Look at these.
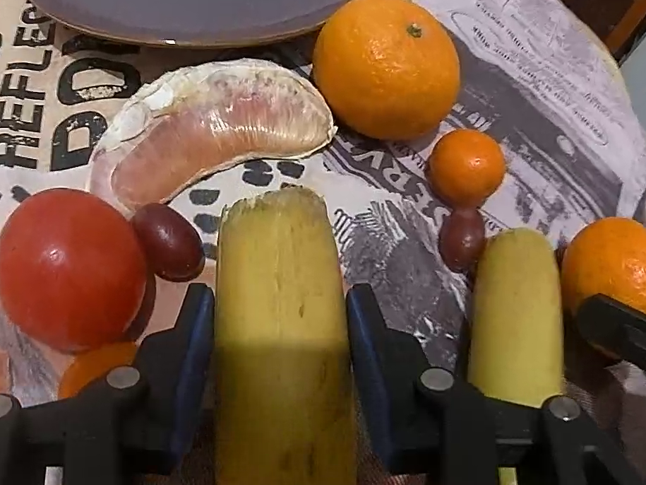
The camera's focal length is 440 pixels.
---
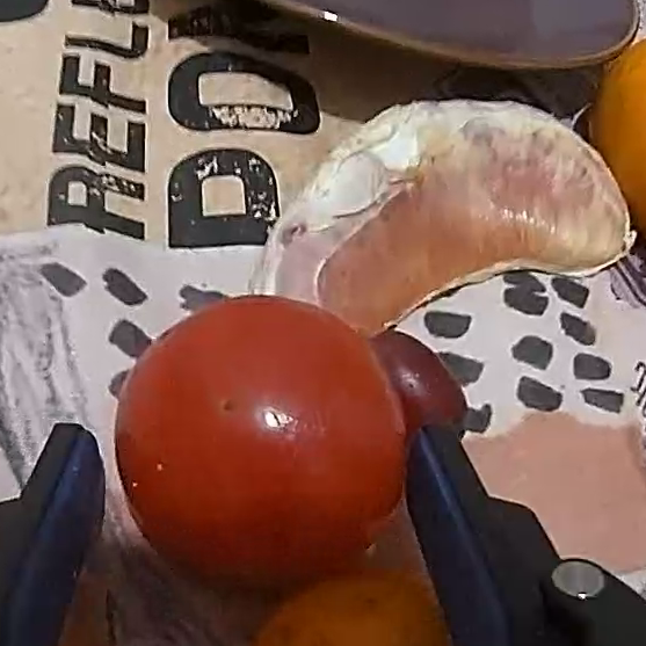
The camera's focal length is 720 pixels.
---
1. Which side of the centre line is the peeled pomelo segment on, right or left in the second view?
Right.
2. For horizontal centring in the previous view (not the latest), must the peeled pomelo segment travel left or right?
Right.
